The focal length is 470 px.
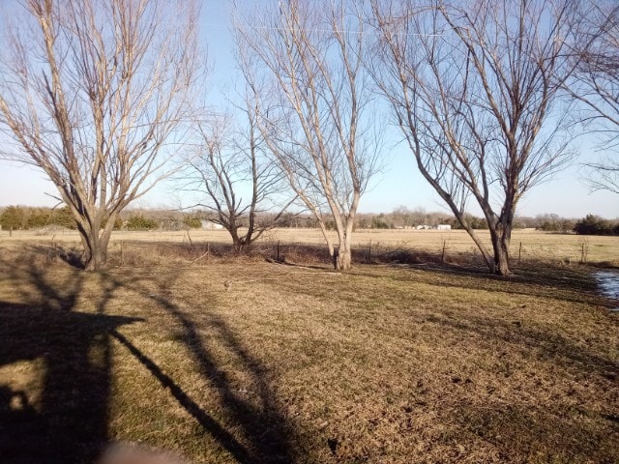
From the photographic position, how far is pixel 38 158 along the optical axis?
47.0 ft

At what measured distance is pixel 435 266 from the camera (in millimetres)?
18766

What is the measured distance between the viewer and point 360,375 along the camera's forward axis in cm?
523

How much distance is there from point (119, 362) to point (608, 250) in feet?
113

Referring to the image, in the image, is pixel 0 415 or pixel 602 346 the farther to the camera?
pixel 602 346

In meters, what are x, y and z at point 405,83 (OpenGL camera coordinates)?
(3.05, 4.71, -14.97)

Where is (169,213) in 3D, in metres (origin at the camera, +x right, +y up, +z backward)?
(-6.65, 0.90, -22.45)

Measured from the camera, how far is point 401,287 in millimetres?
12336

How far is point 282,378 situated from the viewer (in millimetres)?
5137

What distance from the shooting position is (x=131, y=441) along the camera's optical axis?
11.9ft

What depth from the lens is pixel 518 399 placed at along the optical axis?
4.55 meters

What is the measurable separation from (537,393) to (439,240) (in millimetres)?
43559

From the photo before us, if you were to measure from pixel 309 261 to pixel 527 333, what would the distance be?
13.0m

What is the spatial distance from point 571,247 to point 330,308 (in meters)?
32.0

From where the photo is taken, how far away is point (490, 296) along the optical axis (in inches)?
438

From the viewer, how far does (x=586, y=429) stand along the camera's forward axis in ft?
12.7

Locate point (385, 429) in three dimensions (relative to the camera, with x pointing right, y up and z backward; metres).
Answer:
(0.62, -1.62, -3.86)

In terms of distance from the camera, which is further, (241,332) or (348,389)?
(241,332)

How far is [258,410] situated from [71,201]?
13426 millimetres

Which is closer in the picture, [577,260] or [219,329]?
[219,329]

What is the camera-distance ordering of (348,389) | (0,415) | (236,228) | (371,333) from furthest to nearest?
(236,228) → (371,333) → (348,389) → (0,415)

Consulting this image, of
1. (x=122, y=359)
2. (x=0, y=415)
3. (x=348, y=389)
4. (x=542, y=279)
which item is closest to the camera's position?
(x=0, y=415)

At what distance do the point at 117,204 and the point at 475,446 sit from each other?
14.9 m
